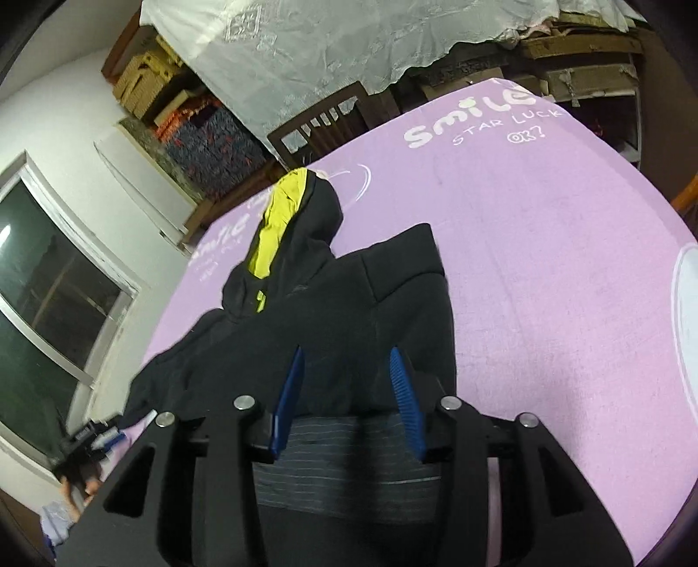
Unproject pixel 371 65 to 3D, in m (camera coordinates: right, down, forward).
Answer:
(0.092, -0.799, 0.725)

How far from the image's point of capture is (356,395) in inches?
6.55

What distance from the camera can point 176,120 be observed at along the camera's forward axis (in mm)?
1074

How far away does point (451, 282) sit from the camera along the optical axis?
203 millimetres

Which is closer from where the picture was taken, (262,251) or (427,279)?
(427,279)

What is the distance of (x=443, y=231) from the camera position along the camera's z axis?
0.24 metres

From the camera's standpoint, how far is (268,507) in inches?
5.52

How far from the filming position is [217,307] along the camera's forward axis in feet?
1.30

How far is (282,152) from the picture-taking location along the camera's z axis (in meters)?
0.81

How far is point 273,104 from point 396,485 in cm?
116.4

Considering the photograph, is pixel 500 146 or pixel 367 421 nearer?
pixel 367 421

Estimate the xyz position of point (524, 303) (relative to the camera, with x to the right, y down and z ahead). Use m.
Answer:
(0.124, 0.012, 0.157)

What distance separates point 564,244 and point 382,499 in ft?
0.71

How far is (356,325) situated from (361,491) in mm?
121

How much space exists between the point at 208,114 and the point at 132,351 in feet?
4.34

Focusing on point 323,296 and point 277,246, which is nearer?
point 323,296

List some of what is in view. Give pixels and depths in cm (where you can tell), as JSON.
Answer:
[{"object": "black hoodie", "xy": [332, 305], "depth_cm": 23.1}, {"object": "ribbed hem", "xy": [340, 462], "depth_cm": 14.3}, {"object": "window", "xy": [48, 284]}, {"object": "wooden chair", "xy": [323, 122], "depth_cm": 79.5}, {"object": "lilac sheet", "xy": [545, 262], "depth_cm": 16.1}, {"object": "yellow-lined hood", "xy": [275, 227], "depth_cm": 37.0}]

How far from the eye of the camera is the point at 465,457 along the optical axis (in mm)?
53
